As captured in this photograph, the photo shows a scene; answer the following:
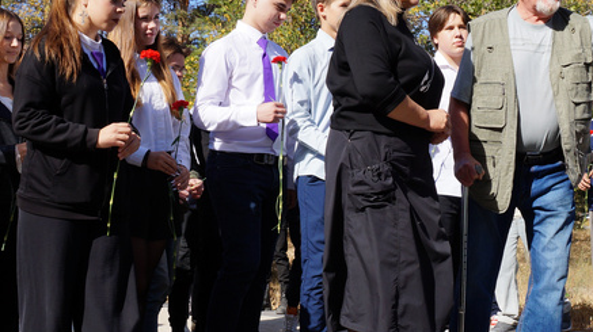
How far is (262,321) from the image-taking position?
8.17m

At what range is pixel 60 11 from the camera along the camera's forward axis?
159 inches

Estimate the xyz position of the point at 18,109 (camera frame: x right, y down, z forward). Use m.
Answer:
(-1.21, -0.25, 3.86)

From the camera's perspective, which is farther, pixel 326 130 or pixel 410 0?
pixel 326 130

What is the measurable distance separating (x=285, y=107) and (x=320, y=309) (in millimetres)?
1207

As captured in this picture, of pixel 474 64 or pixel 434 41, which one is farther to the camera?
pixel 434 41

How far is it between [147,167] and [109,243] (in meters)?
0.70

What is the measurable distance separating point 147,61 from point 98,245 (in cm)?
138

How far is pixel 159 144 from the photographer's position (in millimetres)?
4804

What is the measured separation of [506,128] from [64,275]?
231 cm

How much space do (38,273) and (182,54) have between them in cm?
280

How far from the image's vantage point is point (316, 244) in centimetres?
502

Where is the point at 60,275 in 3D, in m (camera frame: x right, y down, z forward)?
(-1.03, 0.48, 3.84)

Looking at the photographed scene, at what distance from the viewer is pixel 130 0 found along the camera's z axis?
4.85 metres

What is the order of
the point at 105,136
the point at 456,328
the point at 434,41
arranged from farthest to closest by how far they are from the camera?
the point at 434,41 → the point at 456,328 → the point at 105,136

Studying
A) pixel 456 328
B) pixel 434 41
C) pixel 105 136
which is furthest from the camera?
pixel 434 41

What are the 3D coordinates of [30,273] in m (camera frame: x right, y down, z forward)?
(-1.17, 0.48, 3.89)

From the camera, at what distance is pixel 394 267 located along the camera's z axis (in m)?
3.90

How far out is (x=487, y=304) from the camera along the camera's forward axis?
15.0ft

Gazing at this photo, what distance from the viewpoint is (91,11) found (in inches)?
159

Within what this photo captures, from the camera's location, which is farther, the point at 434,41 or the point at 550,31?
the point at 434,41

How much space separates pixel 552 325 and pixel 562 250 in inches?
16.2

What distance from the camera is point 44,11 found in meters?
26.4
